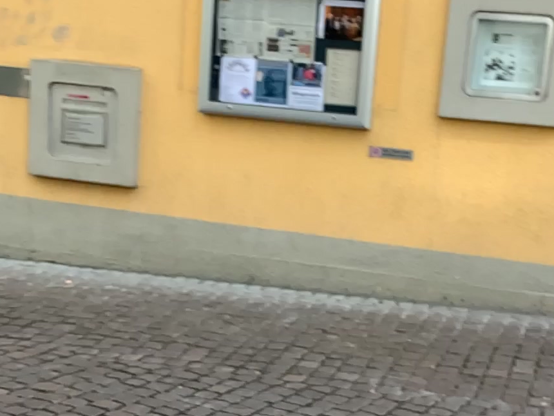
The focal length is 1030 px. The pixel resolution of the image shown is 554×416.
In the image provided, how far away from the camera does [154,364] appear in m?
4.53

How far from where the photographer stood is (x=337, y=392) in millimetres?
4208

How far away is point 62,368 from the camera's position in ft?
14.5

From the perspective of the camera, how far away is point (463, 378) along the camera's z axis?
14.7 feet
